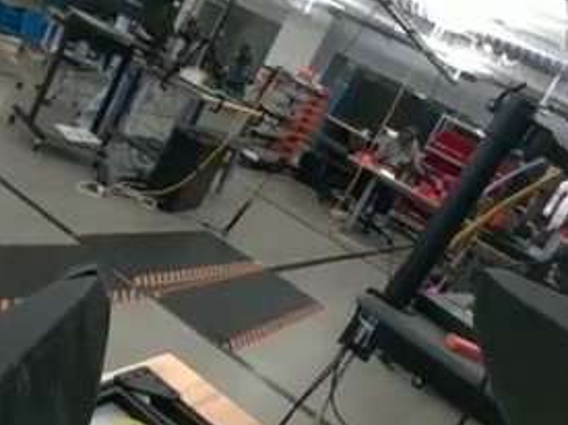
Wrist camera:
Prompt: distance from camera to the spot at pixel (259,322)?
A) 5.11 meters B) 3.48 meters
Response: B)

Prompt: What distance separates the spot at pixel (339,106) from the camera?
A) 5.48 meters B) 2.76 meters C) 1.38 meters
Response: A)

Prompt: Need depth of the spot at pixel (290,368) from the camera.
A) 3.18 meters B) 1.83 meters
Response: A)

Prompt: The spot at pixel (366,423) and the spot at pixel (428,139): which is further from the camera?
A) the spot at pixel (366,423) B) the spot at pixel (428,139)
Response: B)

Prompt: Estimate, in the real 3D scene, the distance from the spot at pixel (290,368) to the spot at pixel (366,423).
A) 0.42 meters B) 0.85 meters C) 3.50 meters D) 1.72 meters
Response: A)

